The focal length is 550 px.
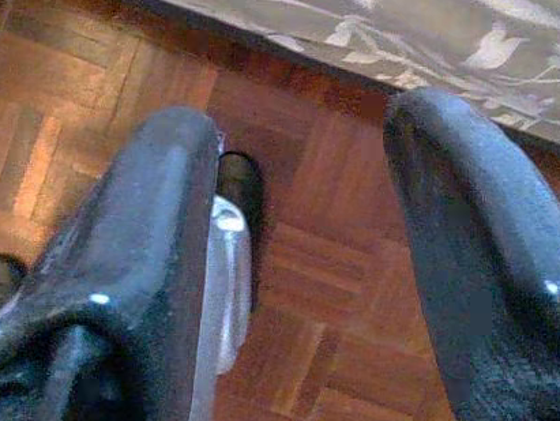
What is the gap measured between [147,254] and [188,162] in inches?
0.74

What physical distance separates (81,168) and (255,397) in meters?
0.377

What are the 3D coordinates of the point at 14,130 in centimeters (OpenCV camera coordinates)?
(-33.1, -10.0, 67.5)

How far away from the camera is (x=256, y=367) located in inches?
29.04

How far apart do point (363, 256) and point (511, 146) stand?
2.148 ft

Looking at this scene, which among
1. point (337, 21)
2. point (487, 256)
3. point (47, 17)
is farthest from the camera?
point (47, 17)

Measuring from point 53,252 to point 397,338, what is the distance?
0.722 meters

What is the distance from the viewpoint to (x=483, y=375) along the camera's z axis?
69 millimetres

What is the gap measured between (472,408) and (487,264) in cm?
2.0

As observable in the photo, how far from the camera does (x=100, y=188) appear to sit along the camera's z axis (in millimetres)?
69

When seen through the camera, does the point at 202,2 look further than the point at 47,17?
No

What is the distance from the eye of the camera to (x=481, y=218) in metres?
0.066

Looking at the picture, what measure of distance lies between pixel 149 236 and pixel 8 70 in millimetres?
703

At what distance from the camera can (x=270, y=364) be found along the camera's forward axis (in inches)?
29.06

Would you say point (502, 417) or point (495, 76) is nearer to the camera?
point (502, 417)

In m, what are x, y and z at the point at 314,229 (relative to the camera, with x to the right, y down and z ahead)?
(0.042, 0.024, 0.711)

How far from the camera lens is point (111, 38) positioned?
662mm

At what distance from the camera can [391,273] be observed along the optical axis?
28.59 inches

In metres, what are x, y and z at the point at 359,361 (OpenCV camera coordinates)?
(0.105, 0.203, 0.744)

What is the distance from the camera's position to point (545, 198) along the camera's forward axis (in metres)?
0.065

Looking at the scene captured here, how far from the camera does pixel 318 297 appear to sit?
0.726m

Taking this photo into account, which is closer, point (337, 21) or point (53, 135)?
point (337, 21)

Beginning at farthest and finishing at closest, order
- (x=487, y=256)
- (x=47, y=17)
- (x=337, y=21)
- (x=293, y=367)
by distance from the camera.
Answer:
1. (x=293, y=367)
2. (x=47, y=17)
3. (x=337, y=21)
4. (x=487, y=256)
